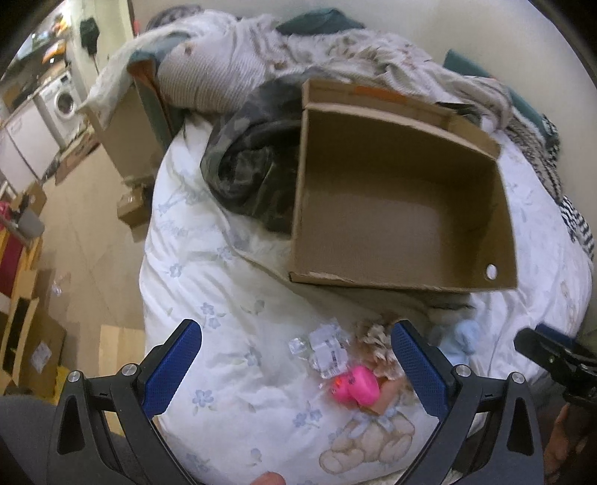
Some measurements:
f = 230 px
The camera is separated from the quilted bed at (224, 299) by 25.7 cm.
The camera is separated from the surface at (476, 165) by 24.0 cm.
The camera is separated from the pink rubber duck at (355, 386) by 19.1 cm.
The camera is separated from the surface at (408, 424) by 19.2 cm.
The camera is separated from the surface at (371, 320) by 25.6 cm.
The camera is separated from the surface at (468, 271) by 28.3 cm.
